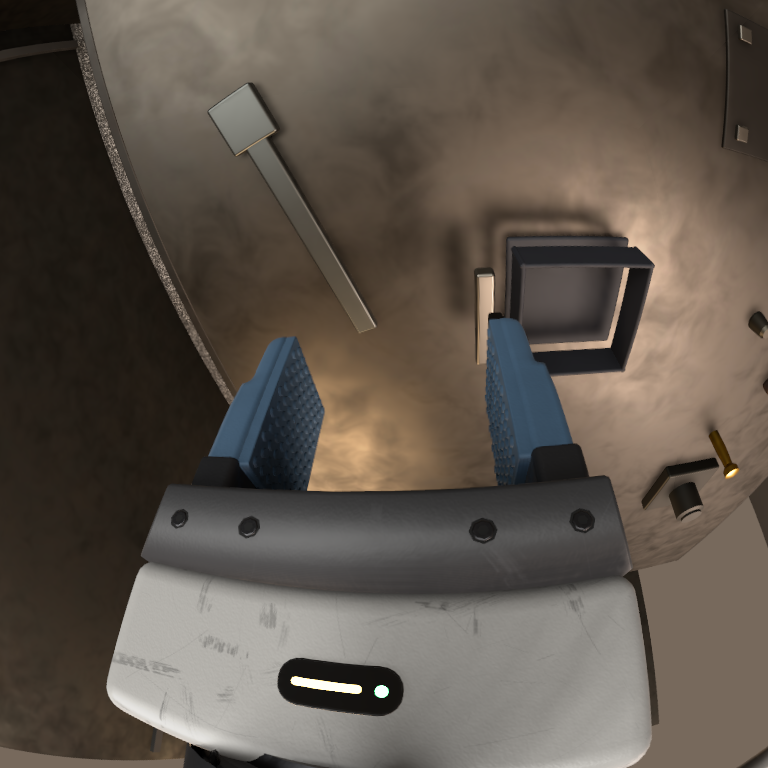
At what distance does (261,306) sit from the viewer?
0.368 m

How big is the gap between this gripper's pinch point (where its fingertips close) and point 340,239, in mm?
223

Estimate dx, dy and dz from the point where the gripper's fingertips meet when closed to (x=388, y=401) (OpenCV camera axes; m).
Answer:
(0.001, 0.026, 0.323)

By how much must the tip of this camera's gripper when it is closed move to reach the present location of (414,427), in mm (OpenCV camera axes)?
(35, 61, 354)

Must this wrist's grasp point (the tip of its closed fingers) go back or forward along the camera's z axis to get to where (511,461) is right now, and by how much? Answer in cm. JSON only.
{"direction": "back", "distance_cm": 4.9}

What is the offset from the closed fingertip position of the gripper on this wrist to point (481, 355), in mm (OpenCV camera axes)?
(83, -21, 201)

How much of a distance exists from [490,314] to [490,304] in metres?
0.050

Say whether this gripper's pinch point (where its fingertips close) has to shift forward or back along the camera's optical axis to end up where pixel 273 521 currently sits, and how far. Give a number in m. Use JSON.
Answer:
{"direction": "back", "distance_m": 0.065}

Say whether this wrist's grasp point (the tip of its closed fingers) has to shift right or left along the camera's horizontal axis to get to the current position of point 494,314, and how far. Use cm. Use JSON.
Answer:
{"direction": "right", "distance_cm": 7.1}

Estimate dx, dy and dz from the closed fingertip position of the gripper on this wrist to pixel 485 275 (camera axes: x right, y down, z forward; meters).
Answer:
(0.074, -0.079, 0.145)

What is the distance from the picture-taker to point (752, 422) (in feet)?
1.444

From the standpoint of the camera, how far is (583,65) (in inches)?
7.25

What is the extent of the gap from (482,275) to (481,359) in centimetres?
8.6

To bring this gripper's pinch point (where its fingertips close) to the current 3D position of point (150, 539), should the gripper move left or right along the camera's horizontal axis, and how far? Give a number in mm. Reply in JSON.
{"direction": "left", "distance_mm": 55}

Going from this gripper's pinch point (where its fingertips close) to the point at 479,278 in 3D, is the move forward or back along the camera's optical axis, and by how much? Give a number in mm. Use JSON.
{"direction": "forward", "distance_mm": 147}

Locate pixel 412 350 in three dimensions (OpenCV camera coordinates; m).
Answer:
(0.030, -0.035, 0.397)

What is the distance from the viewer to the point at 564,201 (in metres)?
0.269

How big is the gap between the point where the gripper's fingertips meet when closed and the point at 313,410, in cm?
3.3

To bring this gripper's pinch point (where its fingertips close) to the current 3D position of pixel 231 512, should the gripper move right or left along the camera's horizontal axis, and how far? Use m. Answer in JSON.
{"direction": "left", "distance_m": 0.035}
